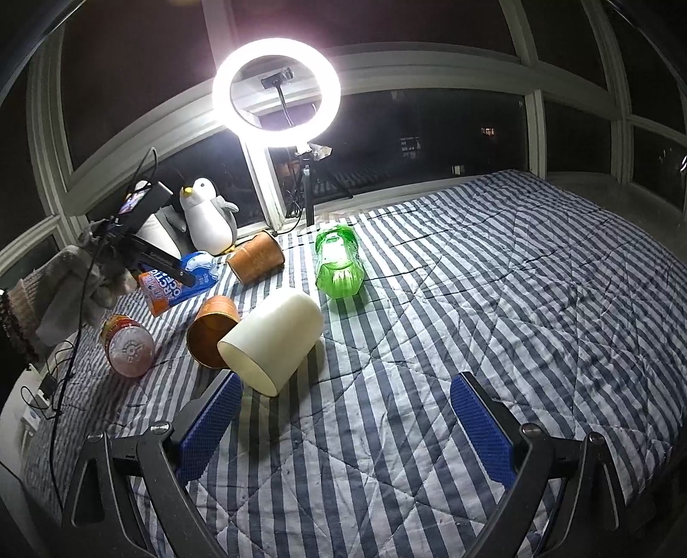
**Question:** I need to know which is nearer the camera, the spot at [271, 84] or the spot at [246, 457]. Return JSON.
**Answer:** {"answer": "spot at [246, 457]"}

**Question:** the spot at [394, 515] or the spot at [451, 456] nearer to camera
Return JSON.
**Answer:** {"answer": "spot at [394, 515]"}

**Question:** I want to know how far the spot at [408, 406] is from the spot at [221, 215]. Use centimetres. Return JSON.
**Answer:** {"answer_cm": 61.1}

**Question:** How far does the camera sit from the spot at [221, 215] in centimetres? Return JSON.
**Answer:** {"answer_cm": 59.5}

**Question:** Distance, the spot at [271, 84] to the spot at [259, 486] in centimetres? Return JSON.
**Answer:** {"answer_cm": 69.4}

